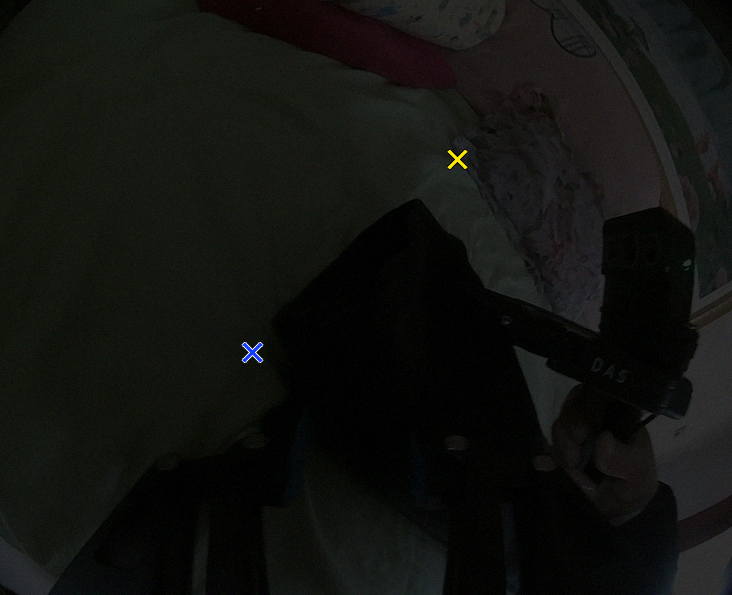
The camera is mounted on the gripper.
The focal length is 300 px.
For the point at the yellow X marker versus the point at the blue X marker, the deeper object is the point at the yellow X marker.
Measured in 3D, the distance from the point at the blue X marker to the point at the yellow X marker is 40 cm.
